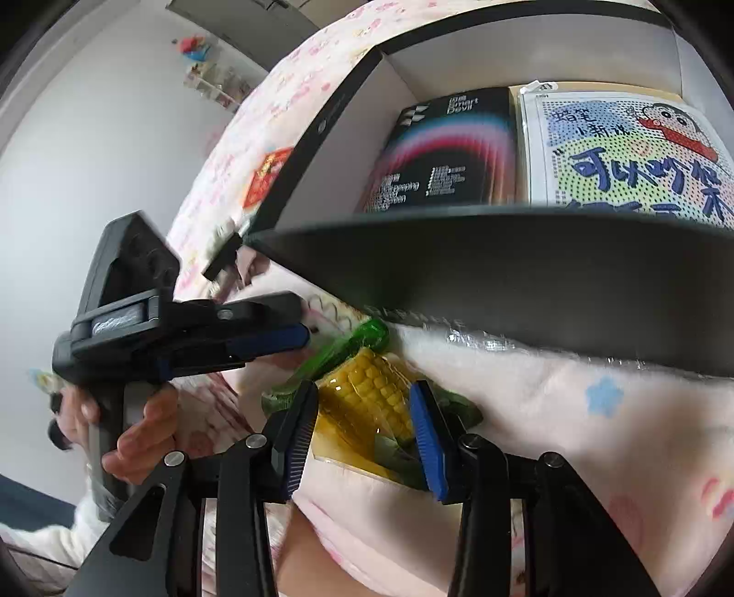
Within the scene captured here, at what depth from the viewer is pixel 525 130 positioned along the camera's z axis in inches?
5.08

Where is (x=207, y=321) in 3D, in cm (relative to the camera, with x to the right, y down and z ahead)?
(-7.2, 0.4, 11.8)

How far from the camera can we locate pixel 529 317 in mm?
98

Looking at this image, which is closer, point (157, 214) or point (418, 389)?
point (418, 389)

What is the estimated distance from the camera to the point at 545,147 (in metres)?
0.12

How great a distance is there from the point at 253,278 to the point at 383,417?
0.26 m

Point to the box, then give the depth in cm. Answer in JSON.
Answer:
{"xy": [527, 285], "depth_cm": 7.7}

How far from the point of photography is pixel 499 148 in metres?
0.13

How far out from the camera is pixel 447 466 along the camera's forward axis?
0.07m

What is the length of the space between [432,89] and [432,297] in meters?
0.23

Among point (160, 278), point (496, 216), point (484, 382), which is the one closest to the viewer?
point (496, 216)

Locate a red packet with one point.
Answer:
[269, 177]

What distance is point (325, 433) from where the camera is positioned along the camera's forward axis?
124 mm

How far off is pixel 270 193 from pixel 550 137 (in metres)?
0.17

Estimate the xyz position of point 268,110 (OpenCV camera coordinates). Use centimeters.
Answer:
(-25.9, -55.6, 60.3)

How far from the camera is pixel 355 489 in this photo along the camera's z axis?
121 millimetres

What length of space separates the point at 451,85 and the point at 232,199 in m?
0.41

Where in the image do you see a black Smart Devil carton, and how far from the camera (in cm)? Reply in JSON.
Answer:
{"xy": [450, 152], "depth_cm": 15.5}

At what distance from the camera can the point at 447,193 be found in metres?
0.15

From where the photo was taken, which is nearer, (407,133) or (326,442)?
(326,442)
